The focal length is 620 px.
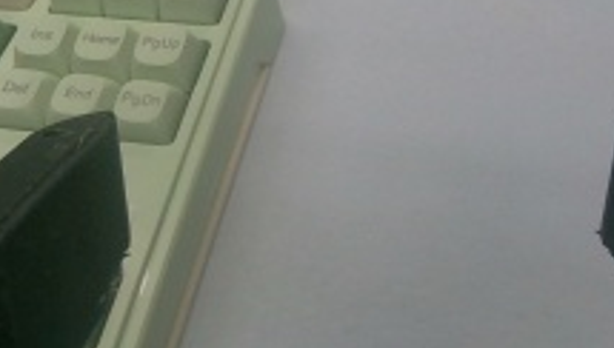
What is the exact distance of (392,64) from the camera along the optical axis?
21.8 cm

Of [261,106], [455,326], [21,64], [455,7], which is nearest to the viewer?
[455,326]

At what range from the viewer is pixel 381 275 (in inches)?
6.81

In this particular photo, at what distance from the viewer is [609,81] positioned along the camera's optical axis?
0.669 ft

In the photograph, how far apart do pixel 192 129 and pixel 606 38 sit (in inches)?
5.89

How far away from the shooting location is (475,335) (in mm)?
161

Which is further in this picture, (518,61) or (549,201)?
(518,61)

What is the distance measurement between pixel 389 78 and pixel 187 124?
78mm

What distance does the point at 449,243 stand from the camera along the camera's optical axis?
0.18 meters

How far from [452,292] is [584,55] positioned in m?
0.10

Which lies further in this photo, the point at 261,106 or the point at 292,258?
the point at 261,106

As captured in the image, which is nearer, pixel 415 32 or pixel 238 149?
pixel 238 149

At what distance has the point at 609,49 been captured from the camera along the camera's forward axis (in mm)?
213

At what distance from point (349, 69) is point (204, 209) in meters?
0.08

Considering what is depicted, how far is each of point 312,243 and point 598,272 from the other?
0.08m

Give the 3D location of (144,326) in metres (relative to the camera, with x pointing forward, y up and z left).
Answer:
(0.145, -0.035, 0.037)

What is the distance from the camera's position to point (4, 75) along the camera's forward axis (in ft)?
0.58

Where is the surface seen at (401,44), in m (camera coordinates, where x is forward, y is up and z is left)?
(0.223, 0.047, -0.034)

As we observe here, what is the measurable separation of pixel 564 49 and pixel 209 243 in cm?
13.9

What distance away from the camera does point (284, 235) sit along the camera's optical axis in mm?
183

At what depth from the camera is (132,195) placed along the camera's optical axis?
6.33 inches

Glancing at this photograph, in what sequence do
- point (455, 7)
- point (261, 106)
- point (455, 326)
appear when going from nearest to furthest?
1. point (455, 326)
2. point (261, 106)
3. point (455, 7)

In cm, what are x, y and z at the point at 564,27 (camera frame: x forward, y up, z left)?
(22.1, 5.4, -9.4)
